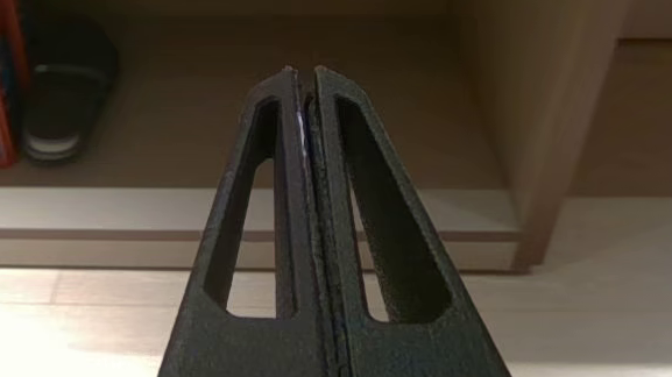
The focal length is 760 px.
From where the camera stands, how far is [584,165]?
3.720ft

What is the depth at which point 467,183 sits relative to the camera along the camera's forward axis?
98.4 cm

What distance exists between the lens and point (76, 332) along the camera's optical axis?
88.0cm

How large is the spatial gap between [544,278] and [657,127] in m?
0.376

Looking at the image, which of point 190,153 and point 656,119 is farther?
point 656,119

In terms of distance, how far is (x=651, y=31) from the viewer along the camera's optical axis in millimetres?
1349

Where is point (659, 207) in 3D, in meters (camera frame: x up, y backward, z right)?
(-0.022, -1.088, 0.431)

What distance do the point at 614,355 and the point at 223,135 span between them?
538 mm

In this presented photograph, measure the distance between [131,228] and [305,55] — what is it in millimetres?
424

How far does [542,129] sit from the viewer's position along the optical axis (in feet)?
2.821

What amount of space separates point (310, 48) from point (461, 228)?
41.3cm

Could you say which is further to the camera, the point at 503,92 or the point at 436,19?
the point at 436,19

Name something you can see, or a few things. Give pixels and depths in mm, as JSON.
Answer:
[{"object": "shoe shelf", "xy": [174, 116], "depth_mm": 1049}]

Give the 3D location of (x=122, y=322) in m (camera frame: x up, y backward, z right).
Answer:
(-0.159, -0.893, -0.252)

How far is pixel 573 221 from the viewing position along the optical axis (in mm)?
1057

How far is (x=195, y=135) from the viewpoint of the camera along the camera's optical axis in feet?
3.355

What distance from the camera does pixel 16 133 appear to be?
0.949 metres

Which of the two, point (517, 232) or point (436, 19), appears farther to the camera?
point (436, 19)
